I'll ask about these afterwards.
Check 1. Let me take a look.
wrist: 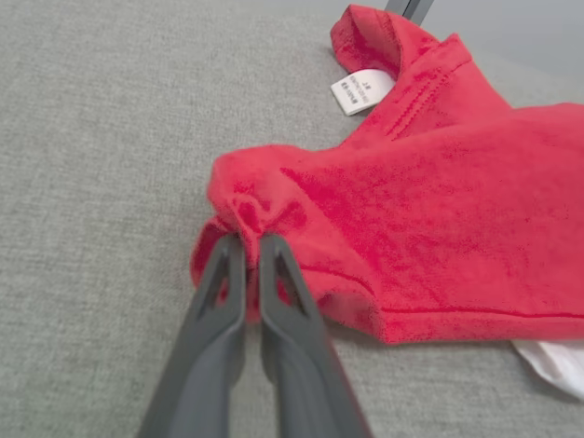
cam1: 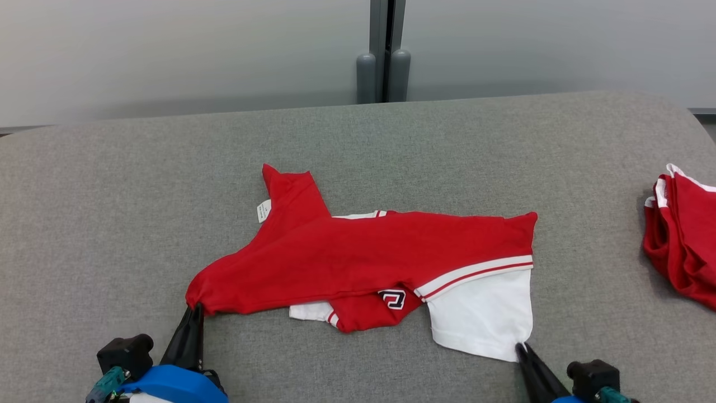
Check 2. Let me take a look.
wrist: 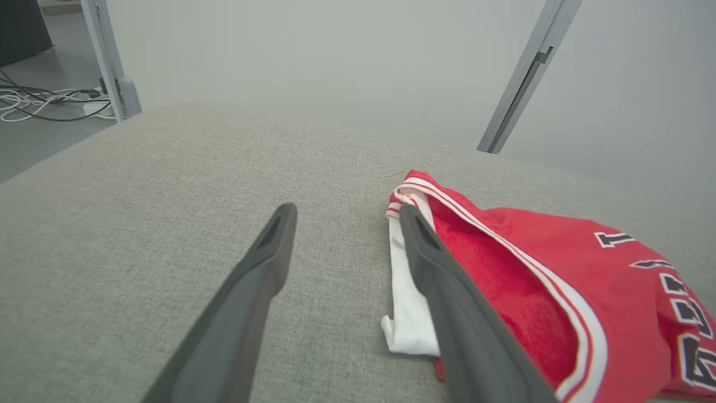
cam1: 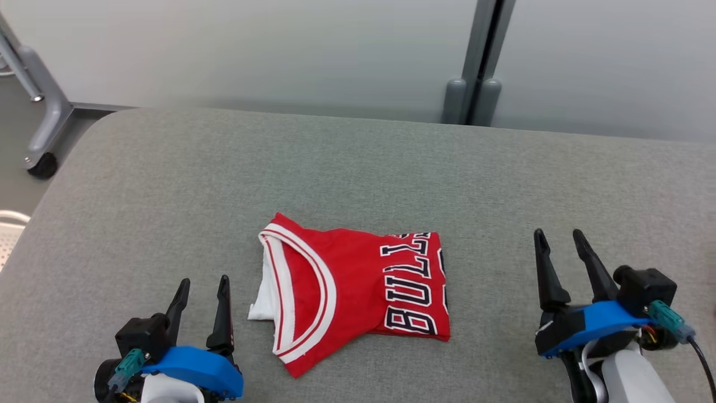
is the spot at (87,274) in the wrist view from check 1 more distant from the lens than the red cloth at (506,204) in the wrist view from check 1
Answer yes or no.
no

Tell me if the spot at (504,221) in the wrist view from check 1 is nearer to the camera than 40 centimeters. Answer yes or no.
yes

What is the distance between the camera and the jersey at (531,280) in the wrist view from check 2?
approx. 16.4 centimeters

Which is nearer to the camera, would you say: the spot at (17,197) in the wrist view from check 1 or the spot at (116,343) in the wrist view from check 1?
the spot at (116,343) in the wrist view from check 1

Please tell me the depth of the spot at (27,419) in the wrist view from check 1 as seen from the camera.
approx. 10.1 centimeters

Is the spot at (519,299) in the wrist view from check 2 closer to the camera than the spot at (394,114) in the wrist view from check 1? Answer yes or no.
yes

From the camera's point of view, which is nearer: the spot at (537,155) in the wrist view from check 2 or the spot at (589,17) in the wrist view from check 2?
the spot at (589,17) in the wrist view from check 2

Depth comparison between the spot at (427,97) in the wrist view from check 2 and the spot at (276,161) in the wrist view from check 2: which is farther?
the spot at (427,97) in the wrist view from check 2

